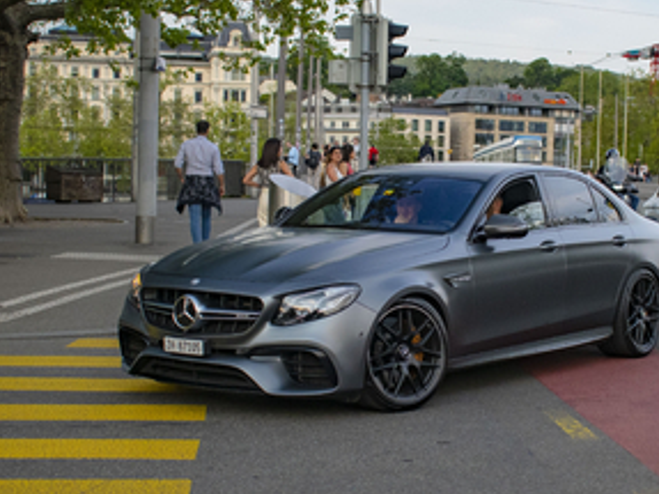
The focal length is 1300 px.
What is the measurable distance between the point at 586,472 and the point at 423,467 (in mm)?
797

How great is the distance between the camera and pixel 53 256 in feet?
61.9

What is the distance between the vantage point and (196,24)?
23.1 m

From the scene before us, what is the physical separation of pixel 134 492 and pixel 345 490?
37.3 inches

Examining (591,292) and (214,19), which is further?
(214,19)

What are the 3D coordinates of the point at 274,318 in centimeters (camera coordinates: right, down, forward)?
(-31, 40, 736)

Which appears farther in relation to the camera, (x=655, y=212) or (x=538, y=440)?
(x=655, y=212)

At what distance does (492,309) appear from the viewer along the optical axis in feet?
27.4

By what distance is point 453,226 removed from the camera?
8.41 meters

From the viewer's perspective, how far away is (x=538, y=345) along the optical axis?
8.84m

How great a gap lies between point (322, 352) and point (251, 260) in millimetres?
876

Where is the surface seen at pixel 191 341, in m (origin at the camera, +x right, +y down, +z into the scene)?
(-0.79, 0.54, 7.54)

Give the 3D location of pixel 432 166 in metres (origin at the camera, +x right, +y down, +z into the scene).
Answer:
(0.76, -0.59, 9.46)

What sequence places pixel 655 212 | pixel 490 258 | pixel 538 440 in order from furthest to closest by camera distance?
pixel 655 212, pixel 490 258, pixel 538 440

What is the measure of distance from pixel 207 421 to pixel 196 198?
11.2 metres

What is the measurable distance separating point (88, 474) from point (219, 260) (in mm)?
2054

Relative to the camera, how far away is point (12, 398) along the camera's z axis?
8316 mm

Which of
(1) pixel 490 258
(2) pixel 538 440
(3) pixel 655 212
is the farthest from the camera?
(3) pixel 655 212

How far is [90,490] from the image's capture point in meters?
5.93

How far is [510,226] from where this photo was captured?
8304 millimetres

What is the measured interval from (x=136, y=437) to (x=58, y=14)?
18.8m

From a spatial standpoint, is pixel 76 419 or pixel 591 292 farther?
pixel 591 292

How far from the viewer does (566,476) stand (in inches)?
242
